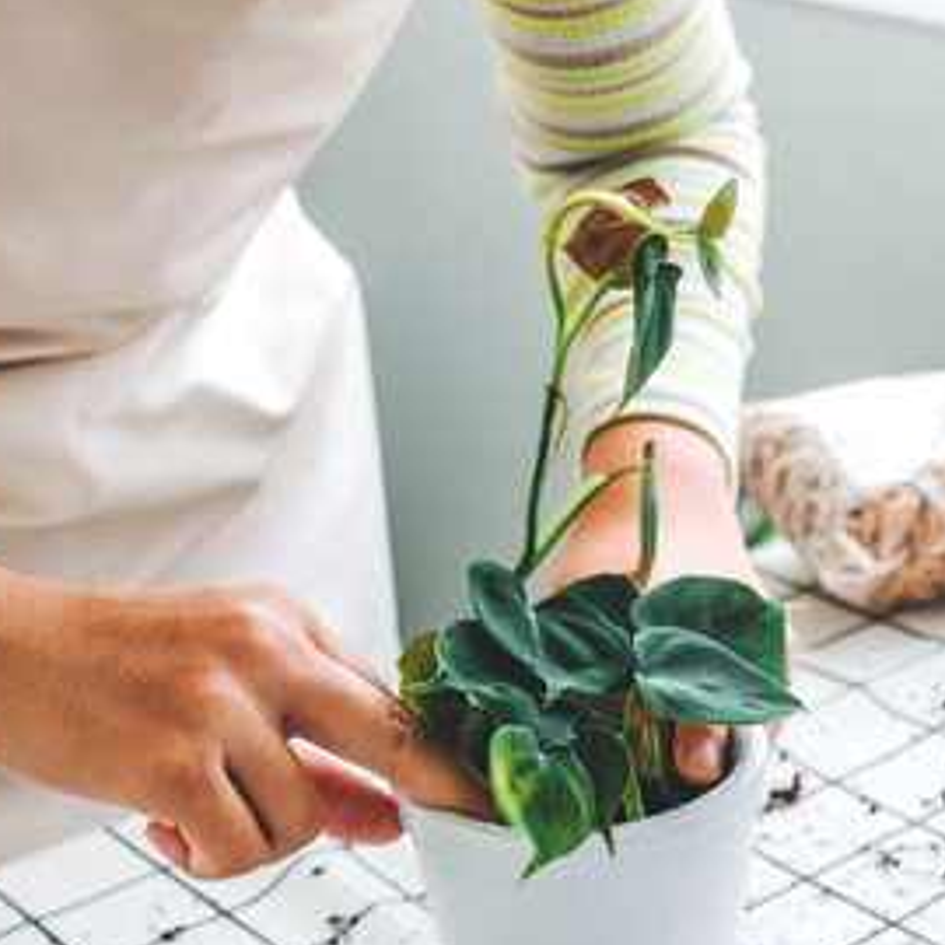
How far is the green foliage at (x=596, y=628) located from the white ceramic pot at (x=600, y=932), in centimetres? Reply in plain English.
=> roughly 9.4 centimeters
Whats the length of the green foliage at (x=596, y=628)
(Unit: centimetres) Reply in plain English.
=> I'd say 19.5 centimeters.
